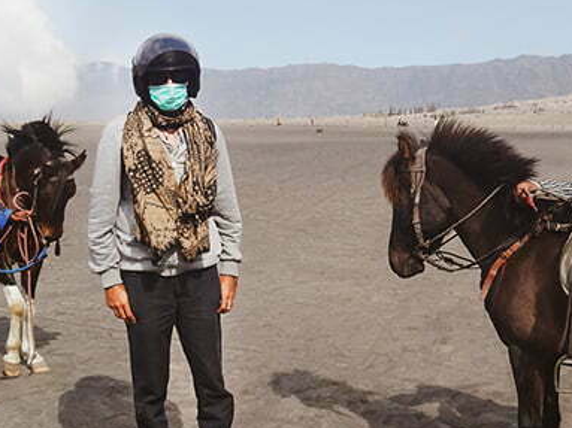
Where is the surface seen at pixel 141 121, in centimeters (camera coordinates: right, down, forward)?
(-77, -49, 384)

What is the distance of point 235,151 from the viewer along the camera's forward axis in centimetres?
3374

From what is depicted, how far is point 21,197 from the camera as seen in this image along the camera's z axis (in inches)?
258

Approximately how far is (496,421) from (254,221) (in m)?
10.3

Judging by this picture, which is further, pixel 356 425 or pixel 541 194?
pixel 356 425

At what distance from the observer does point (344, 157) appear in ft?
93.3

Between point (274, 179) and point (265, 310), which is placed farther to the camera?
point (274, 179)

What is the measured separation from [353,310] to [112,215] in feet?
17.5

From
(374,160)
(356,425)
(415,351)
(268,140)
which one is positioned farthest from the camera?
(268,140)

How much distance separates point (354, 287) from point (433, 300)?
125 centimetres

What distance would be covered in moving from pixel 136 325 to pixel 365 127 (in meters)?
60.6

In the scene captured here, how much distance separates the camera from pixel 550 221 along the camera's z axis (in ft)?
13.6

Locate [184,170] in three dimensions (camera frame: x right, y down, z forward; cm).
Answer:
(-55, -23, 389)

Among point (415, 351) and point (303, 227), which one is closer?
point (415, 351)

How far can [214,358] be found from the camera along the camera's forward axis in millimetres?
4145

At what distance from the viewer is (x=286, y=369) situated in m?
6.78

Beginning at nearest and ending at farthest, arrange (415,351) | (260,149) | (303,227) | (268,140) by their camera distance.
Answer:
(415,351) < (303,227) < (260,149) < (268,140)

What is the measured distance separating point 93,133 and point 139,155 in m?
55.6

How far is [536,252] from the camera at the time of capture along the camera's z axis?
4.07 m

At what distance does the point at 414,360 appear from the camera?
6.92 meters

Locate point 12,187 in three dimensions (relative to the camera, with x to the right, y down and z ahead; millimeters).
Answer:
(-2524, -245, 6669)

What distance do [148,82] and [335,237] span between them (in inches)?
390

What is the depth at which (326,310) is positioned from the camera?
878cm
